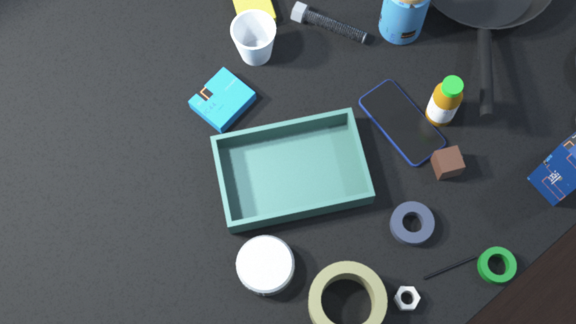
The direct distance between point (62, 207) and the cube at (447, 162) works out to 59.6 centimetres.
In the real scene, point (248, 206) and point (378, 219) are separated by 20.0 centimetres, point to point.
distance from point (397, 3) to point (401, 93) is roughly 14.9 centimetres
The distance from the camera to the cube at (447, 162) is 103.5 centimetres.
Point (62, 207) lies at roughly 105.9 centimetres from the camera.
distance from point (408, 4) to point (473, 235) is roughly 36.2 centimetres
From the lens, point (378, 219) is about 104.5 centimetres away.
